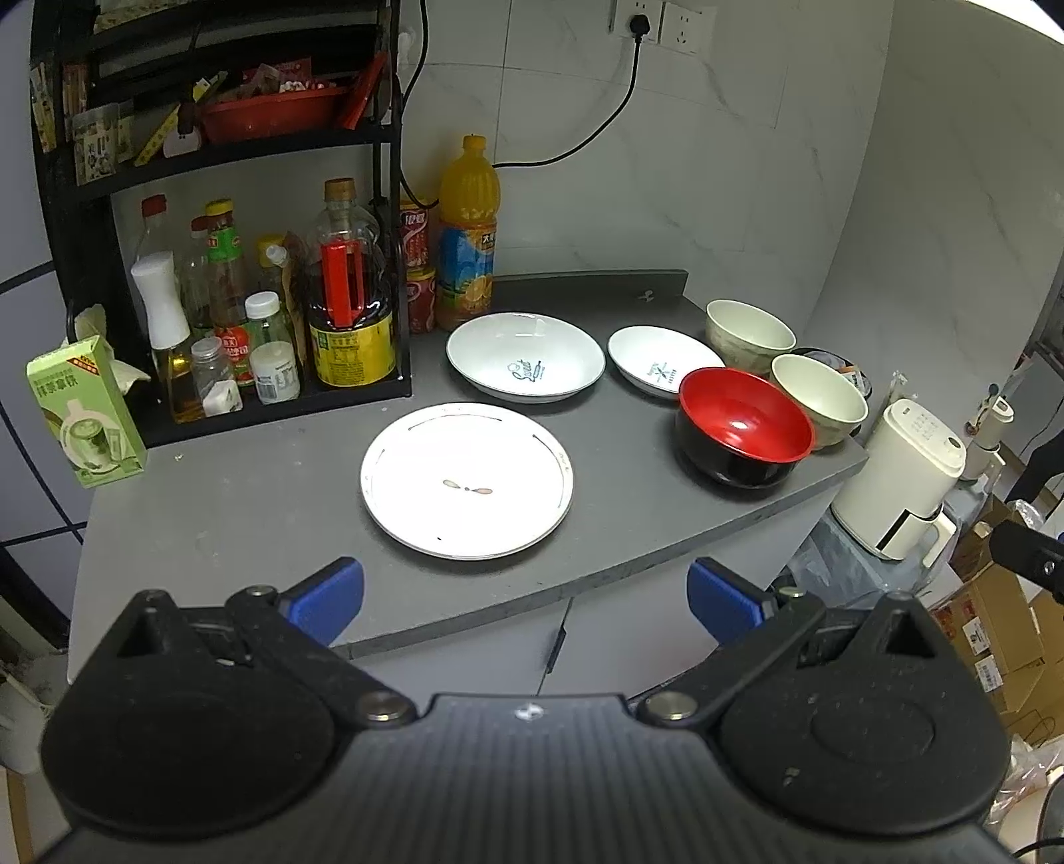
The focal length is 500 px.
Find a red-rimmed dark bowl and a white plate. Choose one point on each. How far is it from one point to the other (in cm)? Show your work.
Red-rimmed dark bowl: pixel (744, 433), depth ≈ 55.5 cm
White plate: pixel (463, 481), depth ≈ 47.7 cm
Offset across the image ≈ 32.6 cm
Depth offset = 55.5 - 47.7 = 7.8 cm
Straight-line distance = √(offset across the image² + depth offset²) = √(32.6² + 7.8²) = 33.5 cm
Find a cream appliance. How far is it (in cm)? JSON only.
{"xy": [892, 502], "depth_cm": 69.9}
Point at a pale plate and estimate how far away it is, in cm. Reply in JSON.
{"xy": [656, 358], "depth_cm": 69.5}
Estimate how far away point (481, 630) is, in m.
0.43
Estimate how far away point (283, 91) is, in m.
0.36
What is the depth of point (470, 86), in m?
0.54
